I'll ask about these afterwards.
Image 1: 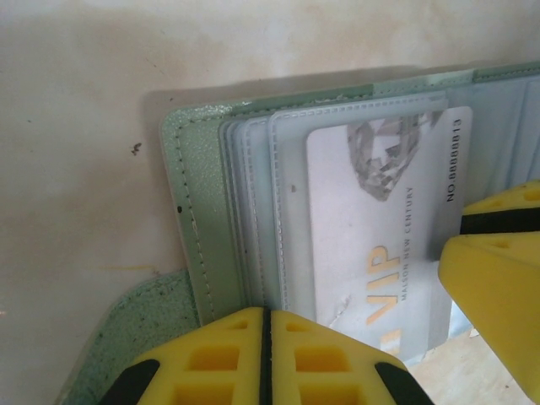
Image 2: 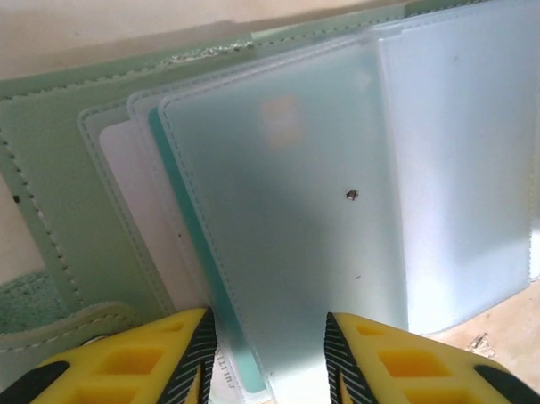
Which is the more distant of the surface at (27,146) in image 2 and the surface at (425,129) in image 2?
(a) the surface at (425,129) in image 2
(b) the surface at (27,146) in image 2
a

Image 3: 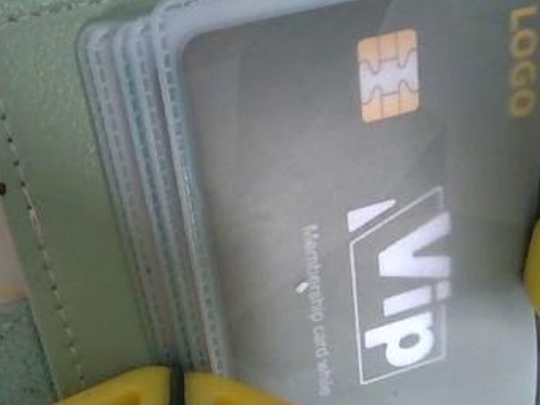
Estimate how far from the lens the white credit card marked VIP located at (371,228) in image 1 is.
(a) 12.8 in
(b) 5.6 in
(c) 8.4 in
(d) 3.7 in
d

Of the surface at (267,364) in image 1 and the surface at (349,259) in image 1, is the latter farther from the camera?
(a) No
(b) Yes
b

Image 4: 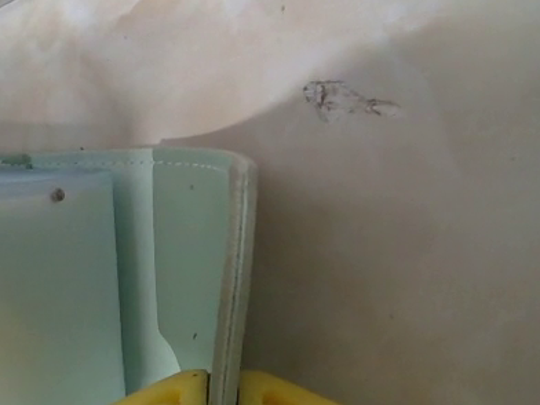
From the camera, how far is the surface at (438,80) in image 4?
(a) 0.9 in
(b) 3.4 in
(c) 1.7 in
b

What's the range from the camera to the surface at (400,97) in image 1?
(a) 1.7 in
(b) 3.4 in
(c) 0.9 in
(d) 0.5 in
b

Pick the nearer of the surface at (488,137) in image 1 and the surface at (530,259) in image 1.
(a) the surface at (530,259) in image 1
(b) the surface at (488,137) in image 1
a

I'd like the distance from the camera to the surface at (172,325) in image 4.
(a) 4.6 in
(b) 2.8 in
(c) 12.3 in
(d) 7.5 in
a

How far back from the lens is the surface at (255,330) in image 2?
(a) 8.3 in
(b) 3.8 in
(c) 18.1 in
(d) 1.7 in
b

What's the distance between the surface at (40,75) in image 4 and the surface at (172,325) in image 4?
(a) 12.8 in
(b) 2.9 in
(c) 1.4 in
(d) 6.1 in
b

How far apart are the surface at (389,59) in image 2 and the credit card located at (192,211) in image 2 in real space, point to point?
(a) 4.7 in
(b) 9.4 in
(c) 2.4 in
c

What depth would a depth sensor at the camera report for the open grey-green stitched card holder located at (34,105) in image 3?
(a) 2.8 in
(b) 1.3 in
a

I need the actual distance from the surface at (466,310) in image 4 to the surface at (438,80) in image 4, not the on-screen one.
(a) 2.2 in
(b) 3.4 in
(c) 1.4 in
c

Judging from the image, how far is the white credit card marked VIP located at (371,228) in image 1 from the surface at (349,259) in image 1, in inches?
0.4 in

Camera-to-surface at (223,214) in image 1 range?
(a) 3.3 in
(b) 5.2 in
a

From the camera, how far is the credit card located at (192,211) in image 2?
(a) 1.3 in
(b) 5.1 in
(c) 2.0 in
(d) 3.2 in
d

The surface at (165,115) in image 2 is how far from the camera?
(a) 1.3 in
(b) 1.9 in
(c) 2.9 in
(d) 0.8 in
c

